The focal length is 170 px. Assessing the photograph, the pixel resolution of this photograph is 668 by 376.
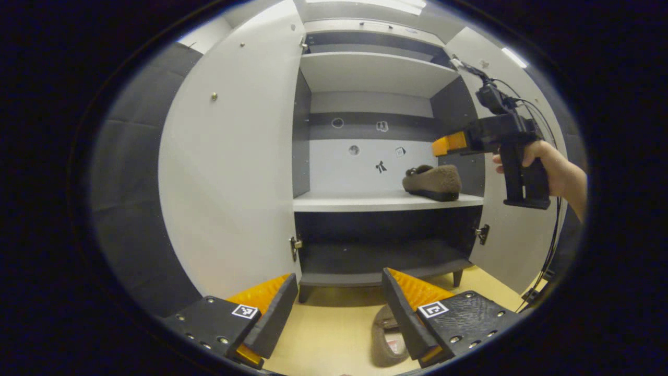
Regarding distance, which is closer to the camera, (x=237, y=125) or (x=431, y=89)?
(x=237, y=125)

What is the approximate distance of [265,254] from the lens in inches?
9.50

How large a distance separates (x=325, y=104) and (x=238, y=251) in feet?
2.207

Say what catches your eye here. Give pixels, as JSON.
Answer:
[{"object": "light yellow wood-grain floor", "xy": [334, 339]}]

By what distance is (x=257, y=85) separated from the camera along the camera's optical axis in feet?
0.632

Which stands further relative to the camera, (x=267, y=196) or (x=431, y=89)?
(x=431, y=89)

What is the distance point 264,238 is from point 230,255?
0.092 m

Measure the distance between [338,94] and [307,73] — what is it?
0.193 meters

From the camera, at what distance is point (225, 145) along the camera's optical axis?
15.2 cm

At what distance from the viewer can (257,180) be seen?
233 millimetres

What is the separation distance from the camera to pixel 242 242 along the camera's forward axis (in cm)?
18.2

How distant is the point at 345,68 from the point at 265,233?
0.587 meters

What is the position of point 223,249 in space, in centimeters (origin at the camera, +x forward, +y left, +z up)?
(14.2, 12.1, -7.2)

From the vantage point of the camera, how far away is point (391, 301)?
9.9 cm

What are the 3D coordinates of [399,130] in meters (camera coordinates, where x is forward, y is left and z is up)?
(0.624, -0.277, 0.291)

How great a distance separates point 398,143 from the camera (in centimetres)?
63.8

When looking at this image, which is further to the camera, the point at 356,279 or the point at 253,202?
the point at 356,279

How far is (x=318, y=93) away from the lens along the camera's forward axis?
1.973ft
